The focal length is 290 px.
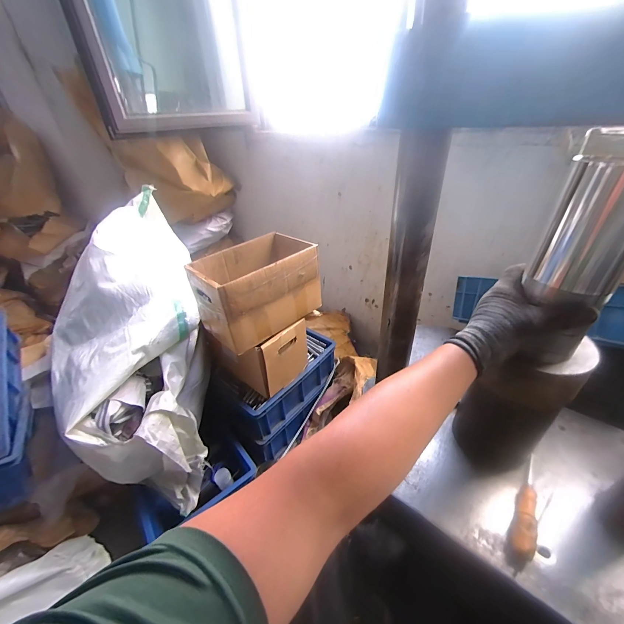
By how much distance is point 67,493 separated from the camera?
2.517ft

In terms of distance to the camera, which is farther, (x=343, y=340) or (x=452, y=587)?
(x=343, y=340)

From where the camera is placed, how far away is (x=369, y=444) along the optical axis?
0.26m

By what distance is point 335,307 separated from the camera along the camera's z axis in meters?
1.43

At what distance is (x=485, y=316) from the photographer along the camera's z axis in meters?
0.38

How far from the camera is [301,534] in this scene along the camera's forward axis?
8.88 inches

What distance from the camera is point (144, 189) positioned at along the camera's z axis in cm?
90.9

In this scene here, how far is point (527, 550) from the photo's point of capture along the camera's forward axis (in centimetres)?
40.5

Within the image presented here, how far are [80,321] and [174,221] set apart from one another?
673mm

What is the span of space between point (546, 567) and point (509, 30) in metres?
0.69

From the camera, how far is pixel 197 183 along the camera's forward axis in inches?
50.27

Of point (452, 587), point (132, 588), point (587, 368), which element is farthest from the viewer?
point (452, 587)

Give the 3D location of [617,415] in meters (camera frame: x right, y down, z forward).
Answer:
(0.722, 0.246, 0.683)

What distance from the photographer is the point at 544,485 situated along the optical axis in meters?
0.49

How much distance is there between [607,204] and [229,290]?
1.962 ft

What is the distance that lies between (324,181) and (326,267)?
37.4cm

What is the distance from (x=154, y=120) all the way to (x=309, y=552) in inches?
56.08

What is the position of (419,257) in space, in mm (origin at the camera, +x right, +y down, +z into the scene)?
(164, -82, 440)

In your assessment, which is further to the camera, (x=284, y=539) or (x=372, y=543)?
(x=372, y=543)

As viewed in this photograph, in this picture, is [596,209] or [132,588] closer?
[132,588]

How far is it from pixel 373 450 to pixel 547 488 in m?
0.45

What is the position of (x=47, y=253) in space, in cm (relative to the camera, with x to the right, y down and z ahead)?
(-130.3, -29.0, 142.4)

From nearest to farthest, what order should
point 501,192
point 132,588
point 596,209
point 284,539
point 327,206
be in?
point 132,588 < point 284,539 < point 596,209 < point 501,192 < point 327,206
